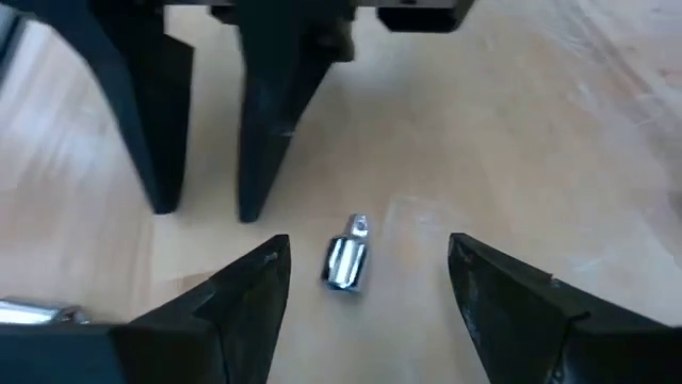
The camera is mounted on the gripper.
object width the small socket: 1.4 cm
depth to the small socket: 12.0 cm
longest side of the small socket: 2.9 cm
